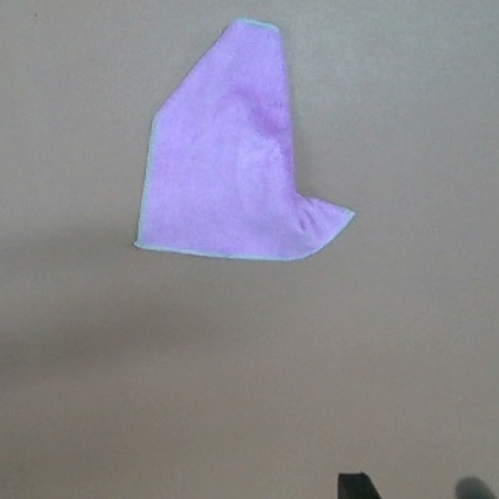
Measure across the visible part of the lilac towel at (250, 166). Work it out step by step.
Real size ≈ 23.2 cm
Edges: (240, 258), (268, 25)
Size in the image = √((268 − 240)² + (258 − 25)²) = 235 px
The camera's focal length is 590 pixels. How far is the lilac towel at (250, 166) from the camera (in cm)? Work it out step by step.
Depth = focal length × real size / size in the image = 590 × 23.2 / 235 = 58.2 cm
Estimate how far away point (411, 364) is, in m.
0.647
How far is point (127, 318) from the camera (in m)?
0.635
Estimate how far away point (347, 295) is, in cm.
63.0
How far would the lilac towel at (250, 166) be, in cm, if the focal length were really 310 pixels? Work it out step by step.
Depth = focal length × real size / size in the image = 310 × 23.2 / 235 = 30.6 cm
